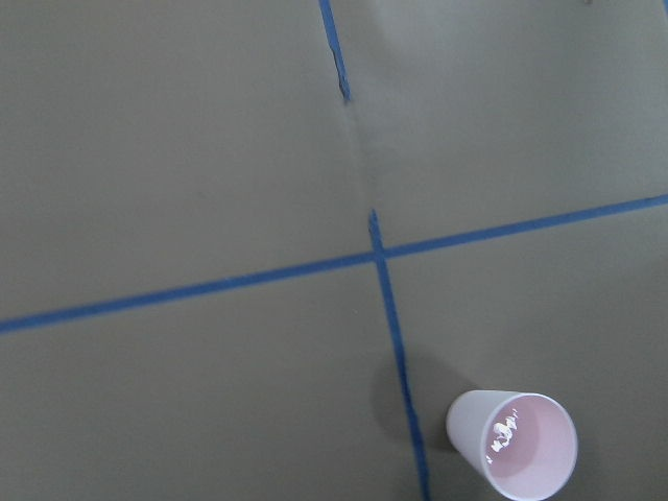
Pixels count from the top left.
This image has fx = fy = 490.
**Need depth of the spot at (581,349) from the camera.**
The camera is 46.4 centimeters from the spot at (581,349).

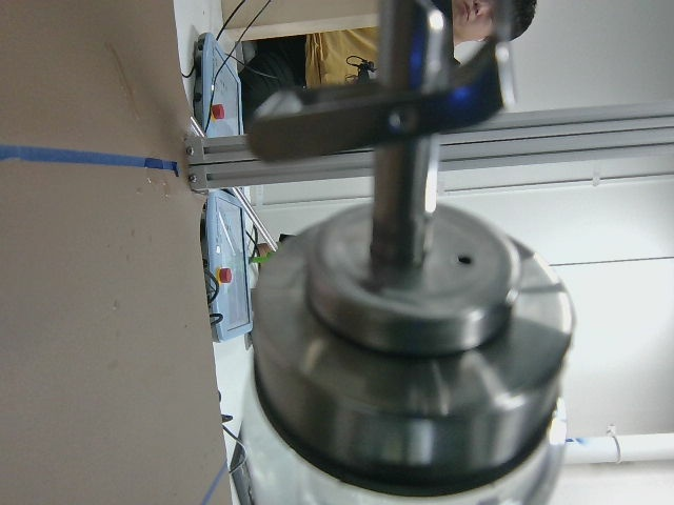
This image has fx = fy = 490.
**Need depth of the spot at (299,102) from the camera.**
The camera is 13.8 centimeters from the spot at (299,102).

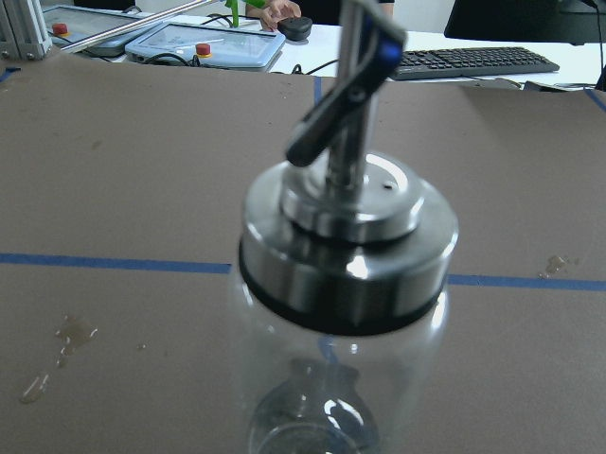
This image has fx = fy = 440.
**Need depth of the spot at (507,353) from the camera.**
The camera is 27.6 centimeters from the spot at (507,353).

